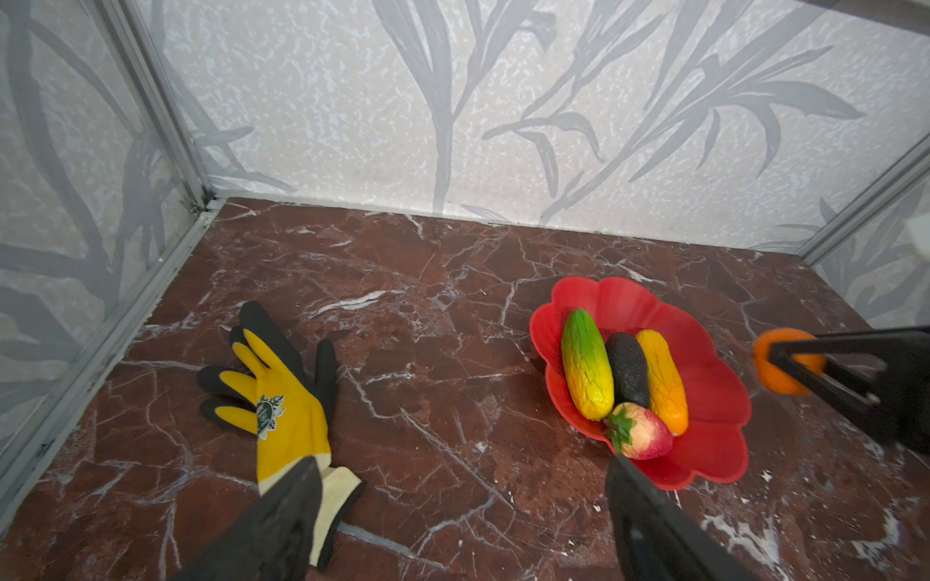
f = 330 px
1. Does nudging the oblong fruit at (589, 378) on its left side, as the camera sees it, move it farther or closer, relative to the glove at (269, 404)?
farther
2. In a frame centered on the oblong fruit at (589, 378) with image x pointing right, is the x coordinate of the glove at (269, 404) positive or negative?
negative
